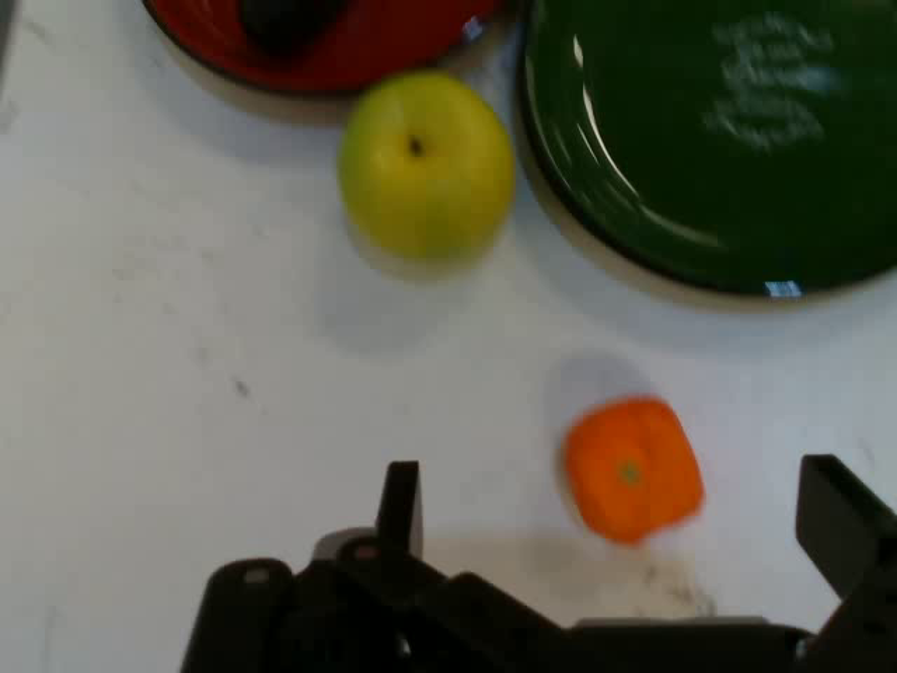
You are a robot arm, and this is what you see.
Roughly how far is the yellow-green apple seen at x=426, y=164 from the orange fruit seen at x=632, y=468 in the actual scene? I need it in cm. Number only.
16.0
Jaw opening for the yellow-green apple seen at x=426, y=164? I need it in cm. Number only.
7.9
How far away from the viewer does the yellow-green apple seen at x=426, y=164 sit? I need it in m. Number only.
0.369
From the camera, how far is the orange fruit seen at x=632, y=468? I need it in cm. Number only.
37.1
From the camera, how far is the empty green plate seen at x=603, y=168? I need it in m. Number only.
0.408
